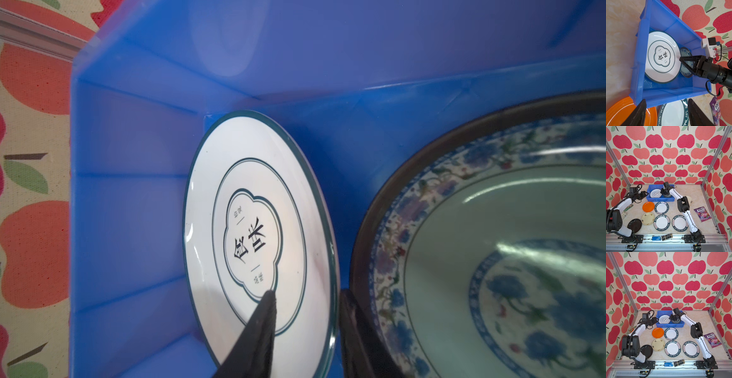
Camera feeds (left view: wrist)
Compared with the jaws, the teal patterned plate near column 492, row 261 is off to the right.
